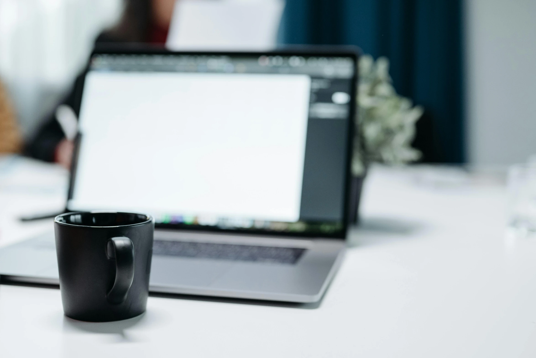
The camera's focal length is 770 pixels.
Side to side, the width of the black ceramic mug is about 8.4 centimetres.
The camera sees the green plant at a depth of 105.2 centimetres.
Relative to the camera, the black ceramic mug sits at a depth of 70.3 centimetres.
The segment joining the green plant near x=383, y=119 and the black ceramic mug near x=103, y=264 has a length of 49.1 centimetres.
